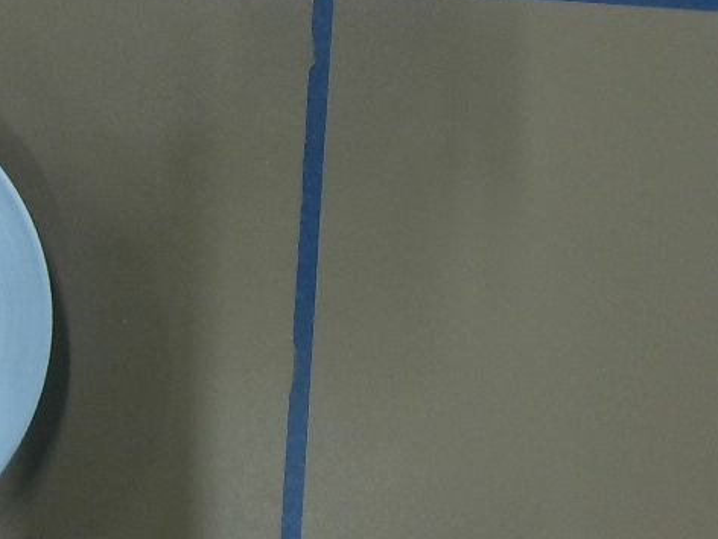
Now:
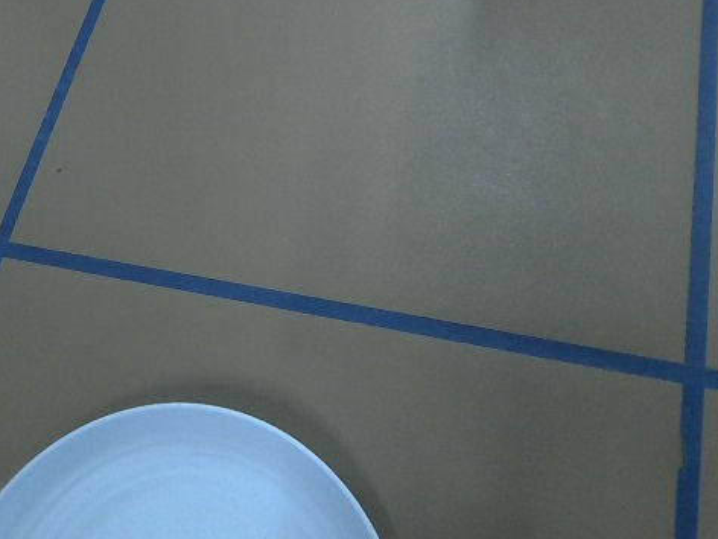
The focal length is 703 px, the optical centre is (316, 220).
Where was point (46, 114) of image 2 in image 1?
out of view
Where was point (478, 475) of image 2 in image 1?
[121, 102]
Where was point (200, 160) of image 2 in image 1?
out of view
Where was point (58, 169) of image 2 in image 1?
out of view
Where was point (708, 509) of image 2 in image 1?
[336, 101]
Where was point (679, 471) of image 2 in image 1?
[310, 70]
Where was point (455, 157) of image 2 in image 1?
out of view
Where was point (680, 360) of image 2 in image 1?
out of view
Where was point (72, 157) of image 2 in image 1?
out of view
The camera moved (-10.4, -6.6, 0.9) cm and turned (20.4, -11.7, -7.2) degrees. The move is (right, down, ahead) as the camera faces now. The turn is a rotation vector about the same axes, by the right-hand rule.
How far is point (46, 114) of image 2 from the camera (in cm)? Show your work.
In image 1: out of view, so can't triangulate
Depth ~ 46.8 cm
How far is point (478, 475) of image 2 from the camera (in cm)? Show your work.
In image 1: (121, 102)
Lens distortion: small
Corrected for the turn = (121, 102) rotated by (-20.4, 11.7, 7.2) degrees = (270, 341)
Disparity in x = 270 - 478 = -208 px
Pixels from centre = 270 - 316 = -46 px
Depth = (focal length * move right - pixels from centre * move ahead) / disparity = (703 * (-10.4) - (-46) * 0.9) / (-208) = (-7311.2 - (-41.4)) / (-208) = -7269.8 / (-208) = 35.0 cm
